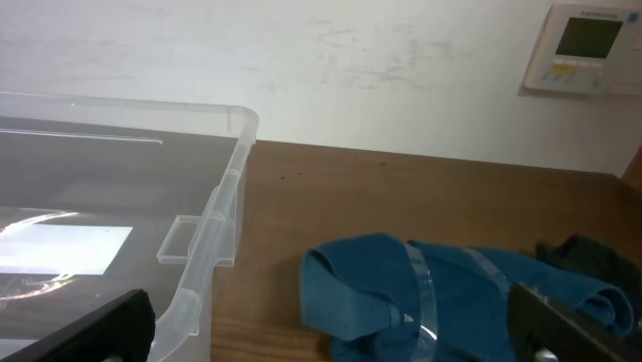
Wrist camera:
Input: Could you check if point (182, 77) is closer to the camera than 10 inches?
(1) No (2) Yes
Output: 1
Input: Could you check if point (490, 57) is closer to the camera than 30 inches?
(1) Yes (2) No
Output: 1
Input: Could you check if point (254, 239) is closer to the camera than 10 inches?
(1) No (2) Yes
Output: 1
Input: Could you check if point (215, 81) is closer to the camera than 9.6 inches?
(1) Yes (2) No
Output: 2
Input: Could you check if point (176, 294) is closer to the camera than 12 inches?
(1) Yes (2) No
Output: 1
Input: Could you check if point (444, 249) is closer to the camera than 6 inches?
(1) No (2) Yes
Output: 1
